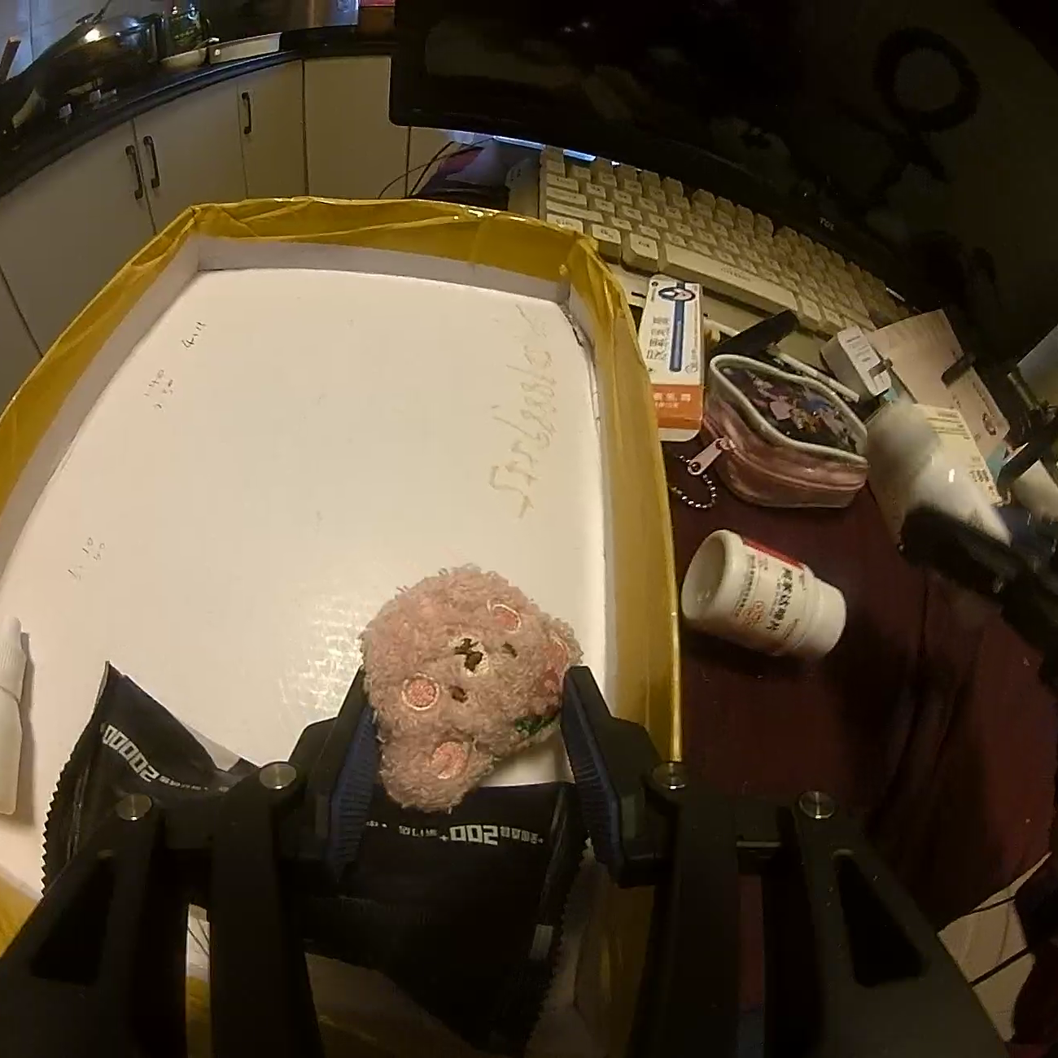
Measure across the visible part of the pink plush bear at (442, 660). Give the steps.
Physical size: about 4.6 cm
Opposite edges: (396, 595), (512, 757)
Size in pixels = sqrt((512 - 396)^2 + (757 - 595)^2) = 199 px
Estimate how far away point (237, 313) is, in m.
0.207
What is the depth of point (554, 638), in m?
0.114
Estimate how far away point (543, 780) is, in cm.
12.2
